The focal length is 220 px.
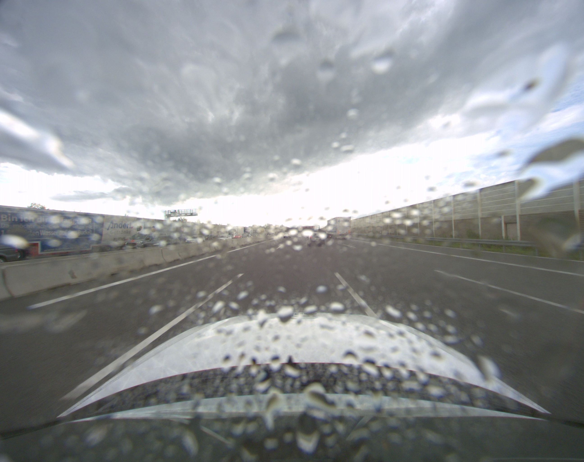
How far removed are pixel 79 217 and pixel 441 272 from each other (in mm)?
28553

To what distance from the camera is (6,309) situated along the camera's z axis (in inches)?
181

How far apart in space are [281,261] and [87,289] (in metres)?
7.25

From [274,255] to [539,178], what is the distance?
2190cm

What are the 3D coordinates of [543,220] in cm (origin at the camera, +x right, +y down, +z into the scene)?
(1947, -72, 1719)

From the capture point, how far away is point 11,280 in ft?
17.9

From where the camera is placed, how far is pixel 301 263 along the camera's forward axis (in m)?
10.5

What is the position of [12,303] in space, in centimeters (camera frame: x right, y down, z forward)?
(-666, 169, 513)

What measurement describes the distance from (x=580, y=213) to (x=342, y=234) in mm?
25100

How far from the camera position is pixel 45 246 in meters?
17.6

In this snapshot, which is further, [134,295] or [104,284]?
[104,284]

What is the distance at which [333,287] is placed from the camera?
5909 millimetres

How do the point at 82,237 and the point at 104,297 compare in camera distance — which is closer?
the point at 104,297

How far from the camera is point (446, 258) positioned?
11.2 m

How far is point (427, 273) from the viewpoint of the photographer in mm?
7524

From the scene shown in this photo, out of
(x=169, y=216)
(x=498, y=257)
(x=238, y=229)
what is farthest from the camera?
(x=238, y=229)

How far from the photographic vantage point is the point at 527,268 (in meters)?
8.13

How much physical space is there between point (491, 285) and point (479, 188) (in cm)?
2306

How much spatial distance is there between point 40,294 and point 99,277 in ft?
5.89

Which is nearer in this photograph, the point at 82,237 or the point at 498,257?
the point at 498,257

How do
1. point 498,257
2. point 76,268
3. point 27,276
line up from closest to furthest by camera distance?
point 27,276, point 76,268, point 498,257

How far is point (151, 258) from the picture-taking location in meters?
10.6

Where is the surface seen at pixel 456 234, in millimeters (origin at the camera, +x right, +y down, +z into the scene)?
(19691, 628, 26885)
